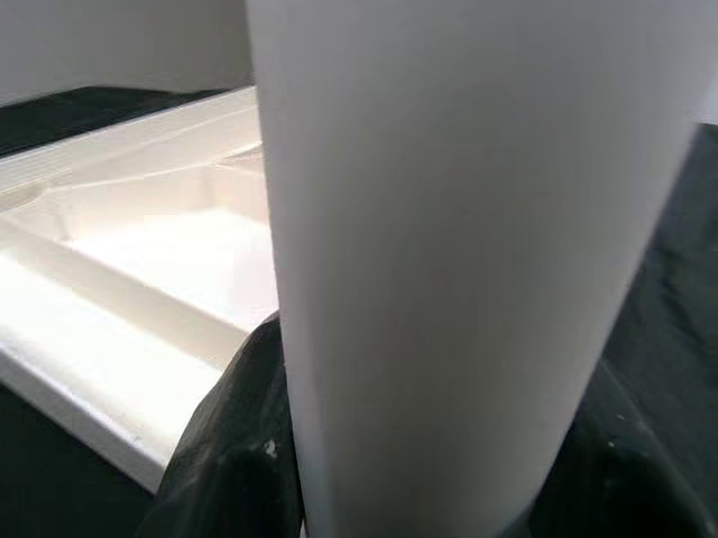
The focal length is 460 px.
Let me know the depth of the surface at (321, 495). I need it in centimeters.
6.2
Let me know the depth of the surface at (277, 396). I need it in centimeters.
6.1
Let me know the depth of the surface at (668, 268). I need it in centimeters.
21.8
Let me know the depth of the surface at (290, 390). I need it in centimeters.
6.1
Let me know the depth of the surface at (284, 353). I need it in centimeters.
6.0
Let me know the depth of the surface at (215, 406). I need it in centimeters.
6.1
